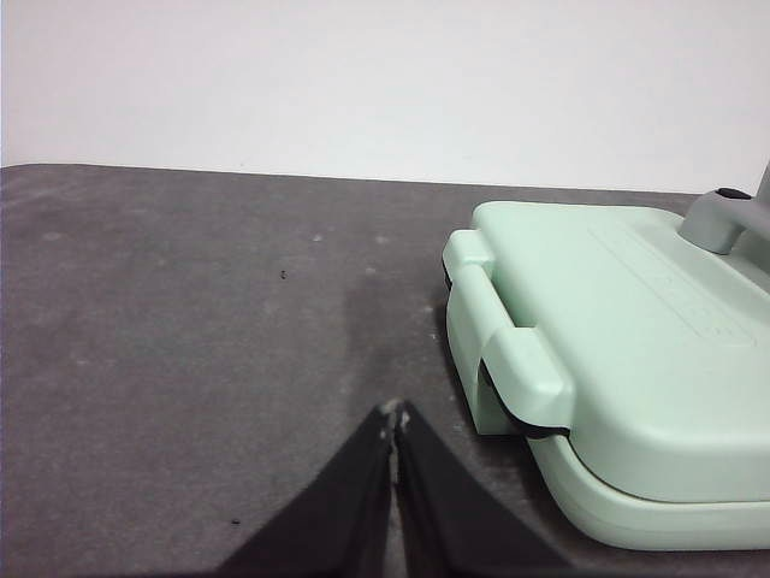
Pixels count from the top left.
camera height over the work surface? About 0.210 m.
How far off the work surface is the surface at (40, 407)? About 0.000 m.
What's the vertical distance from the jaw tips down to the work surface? About 0.125 m.
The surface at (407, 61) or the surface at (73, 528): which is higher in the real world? The surface at (407, 61).
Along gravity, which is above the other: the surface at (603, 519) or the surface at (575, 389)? The surface at (575, 389).
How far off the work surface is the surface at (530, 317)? About 0.074 m.
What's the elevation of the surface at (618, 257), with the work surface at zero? About 0.081 m.
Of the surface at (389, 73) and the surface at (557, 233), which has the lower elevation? The surface at (557, 233).
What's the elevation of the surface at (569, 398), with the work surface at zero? About 0.066 m.
